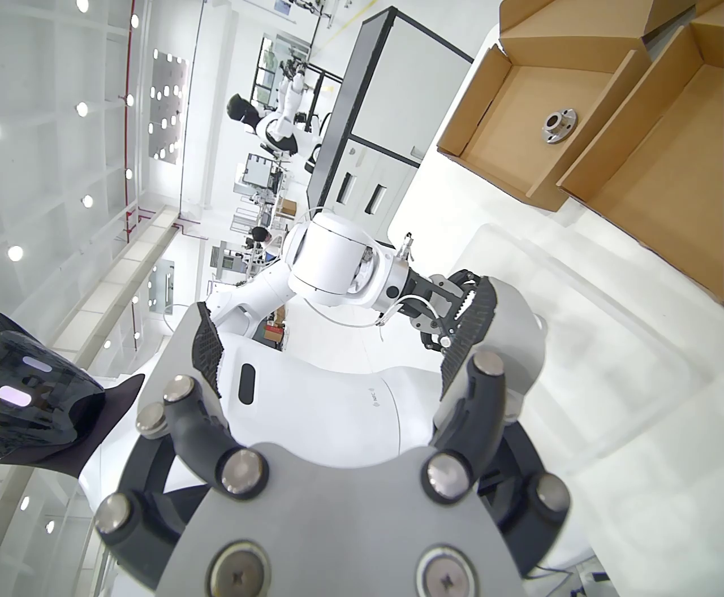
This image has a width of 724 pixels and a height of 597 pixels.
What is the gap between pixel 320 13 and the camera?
3.400m

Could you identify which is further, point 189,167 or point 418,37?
point 189,167

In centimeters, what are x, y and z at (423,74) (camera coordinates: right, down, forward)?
(25.8, -71.3, 85.2)

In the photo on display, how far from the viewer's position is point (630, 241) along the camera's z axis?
30.1 centimetres

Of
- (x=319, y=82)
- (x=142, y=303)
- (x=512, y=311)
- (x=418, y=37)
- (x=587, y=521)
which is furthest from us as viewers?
(x=142, y=303)

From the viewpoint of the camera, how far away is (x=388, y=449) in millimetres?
434

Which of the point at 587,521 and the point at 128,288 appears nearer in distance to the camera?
the point at 587,521

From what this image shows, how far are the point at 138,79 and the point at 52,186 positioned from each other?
76.85 inches

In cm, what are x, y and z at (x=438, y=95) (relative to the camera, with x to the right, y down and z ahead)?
(31.9, -67.4, 89.4)

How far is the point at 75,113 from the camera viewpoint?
3049 millimetres

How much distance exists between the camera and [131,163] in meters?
4.236

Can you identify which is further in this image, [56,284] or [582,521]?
[56,284]

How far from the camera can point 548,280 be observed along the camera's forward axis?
0.390 m

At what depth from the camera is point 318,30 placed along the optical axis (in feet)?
11.582

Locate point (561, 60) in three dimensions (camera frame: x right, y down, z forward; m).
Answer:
(0.362, -0.383, 0.399)

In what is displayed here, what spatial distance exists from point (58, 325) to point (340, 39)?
18.410 ft

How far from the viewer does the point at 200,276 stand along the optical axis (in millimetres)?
5356

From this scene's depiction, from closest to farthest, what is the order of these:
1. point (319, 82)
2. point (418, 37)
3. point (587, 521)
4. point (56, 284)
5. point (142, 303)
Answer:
point (587, 521), point (418, 37), point (319, 82), point (56, 284), point (142, 303)

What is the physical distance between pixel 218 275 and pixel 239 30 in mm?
3822

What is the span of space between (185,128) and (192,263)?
7.613 feet

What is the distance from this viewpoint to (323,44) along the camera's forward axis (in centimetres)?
361.2

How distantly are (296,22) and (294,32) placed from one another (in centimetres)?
11.7

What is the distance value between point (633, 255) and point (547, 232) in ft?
0.402
